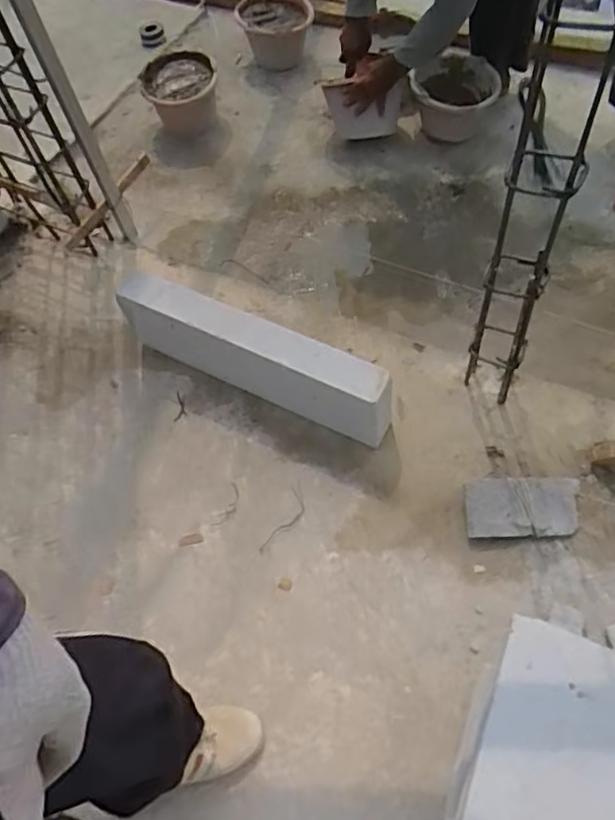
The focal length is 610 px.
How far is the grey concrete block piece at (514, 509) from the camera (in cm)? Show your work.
Opposite edges: (464, 509), (577, 507)
True size ≈ 20.7 cm
Size in pixels = sqrt((577 - 464)^2 + (509 - 507)^2) = 113 px
Distance from the camera = focal length * true size / size in pixels = 610 * 20.7 / 113 = 111.7 cm
